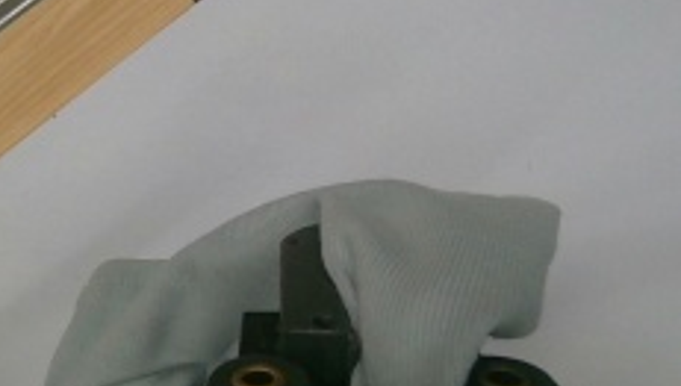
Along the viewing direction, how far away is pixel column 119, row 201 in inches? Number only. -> 14.5
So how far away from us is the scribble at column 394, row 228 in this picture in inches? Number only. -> scribble not visible
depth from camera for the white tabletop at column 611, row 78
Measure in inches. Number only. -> 15.5
